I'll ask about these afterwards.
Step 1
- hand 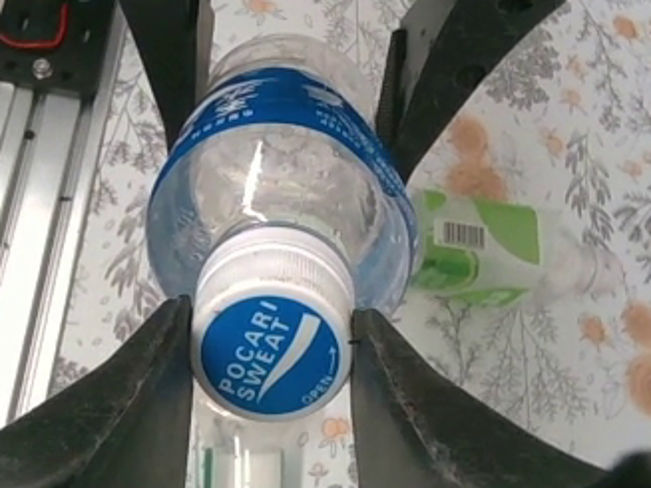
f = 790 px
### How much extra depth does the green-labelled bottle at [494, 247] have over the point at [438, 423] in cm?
~37.7 centimetres

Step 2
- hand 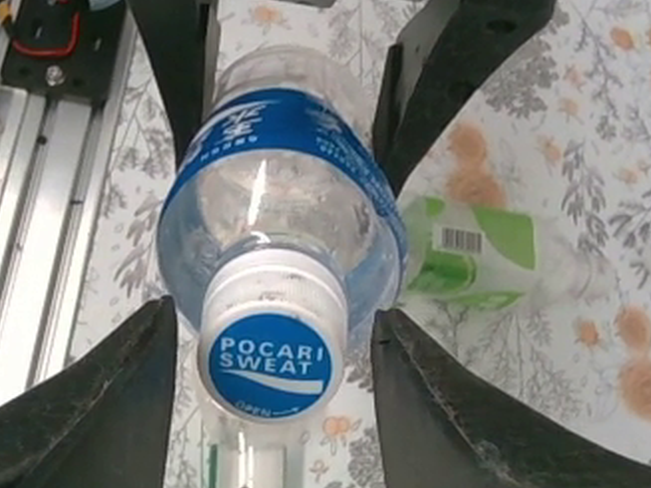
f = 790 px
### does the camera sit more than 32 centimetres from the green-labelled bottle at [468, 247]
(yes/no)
yes

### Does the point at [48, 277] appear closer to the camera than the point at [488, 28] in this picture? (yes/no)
no

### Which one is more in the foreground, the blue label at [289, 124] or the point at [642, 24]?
the blue label at [289, 124]

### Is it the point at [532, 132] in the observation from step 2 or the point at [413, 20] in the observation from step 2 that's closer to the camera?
the point at [413, 20] in the observation from step 2

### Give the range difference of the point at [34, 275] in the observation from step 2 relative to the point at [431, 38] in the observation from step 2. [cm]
~25.7 centimetres

